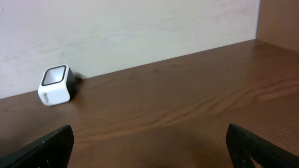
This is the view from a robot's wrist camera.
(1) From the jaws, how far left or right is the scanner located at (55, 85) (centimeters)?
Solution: left by 27.8
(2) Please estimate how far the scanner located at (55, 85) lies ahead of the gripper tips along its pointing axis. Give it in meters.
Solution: 0.331
